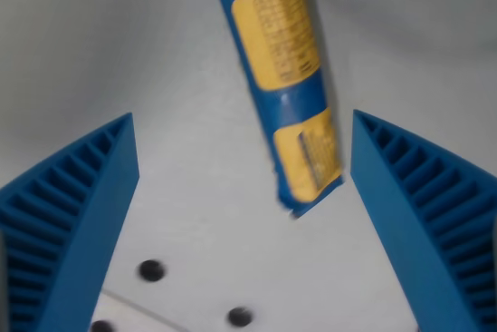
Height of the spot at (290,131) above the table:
2.7 centimetres
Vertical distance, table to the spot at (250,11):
2.6 centimetres
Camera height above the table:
27.9 centimetres
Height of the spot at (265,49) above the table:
2.7 centimetres
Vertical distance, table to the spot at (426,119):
0.0 centimetres
